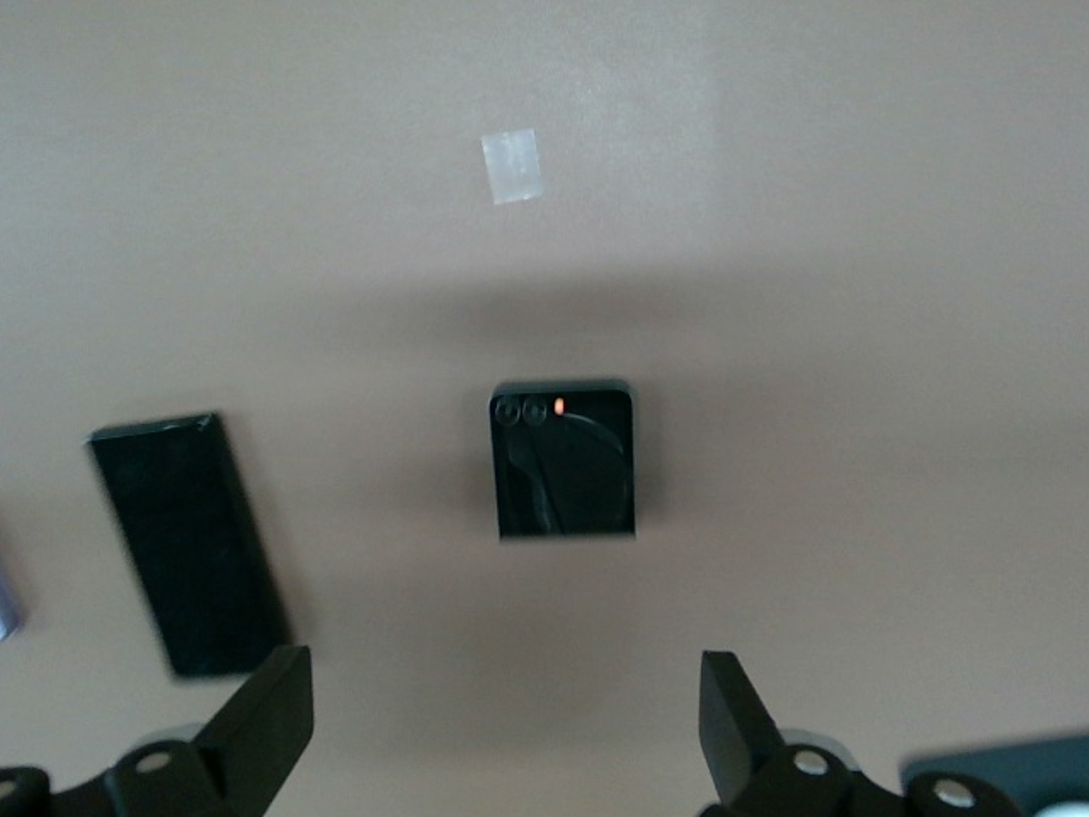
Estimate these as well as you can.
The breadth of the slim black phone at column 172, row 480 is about 0.073 meters.
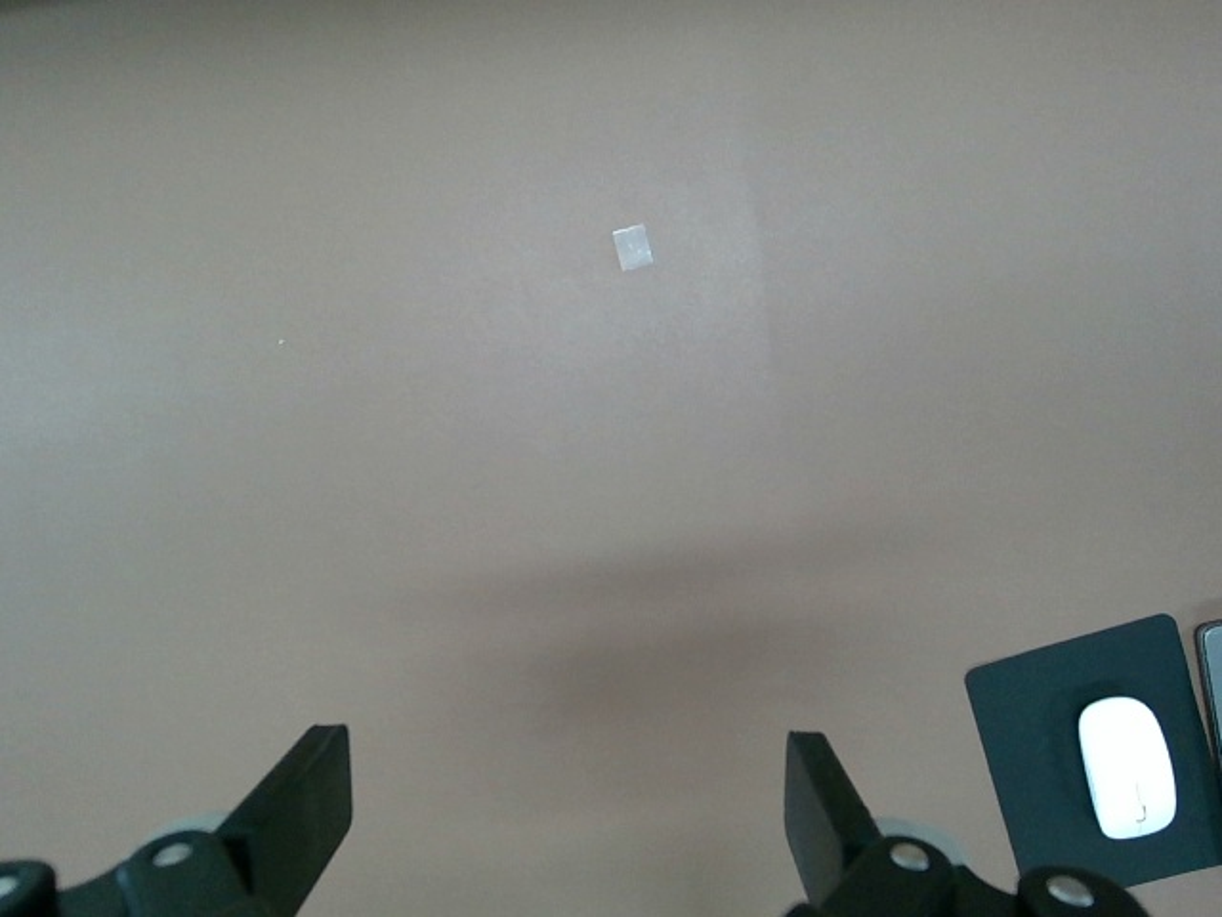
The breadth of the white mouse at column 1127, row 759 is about 0.061 meters.
